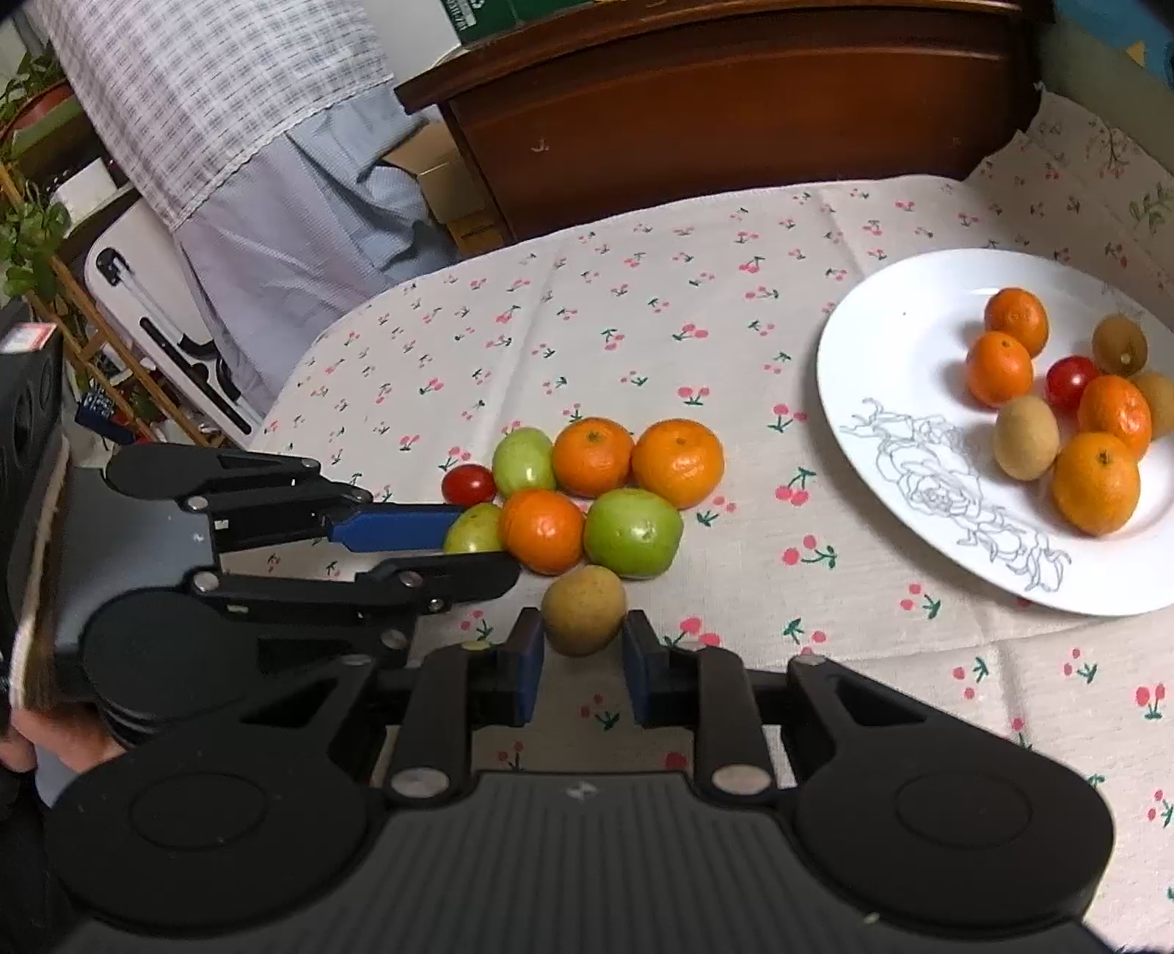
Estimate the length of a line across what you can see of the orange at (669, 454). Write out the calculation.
Physical span ≈ 3.2 cm
Edges: (639, 437), (717, 482)
Span in pixels = √((717 - 639)² + (482 - 437)²) = 90 px
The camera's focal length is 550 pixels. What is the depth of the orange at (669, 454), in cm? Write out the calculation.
Depth = focal length · physical span / span in pixels = 550 · 3.2 / 90 = 19.6 cm
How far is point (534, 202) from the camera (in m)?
0.408
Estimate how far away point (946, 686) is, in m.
0.121
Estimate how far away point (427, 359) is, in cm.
33.4
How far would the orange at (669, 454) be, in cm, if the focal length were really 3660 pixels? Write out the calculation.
Depth = focal length · physical span / span in pixels = 3660 · 3.2 / 90 = 130.1 cm
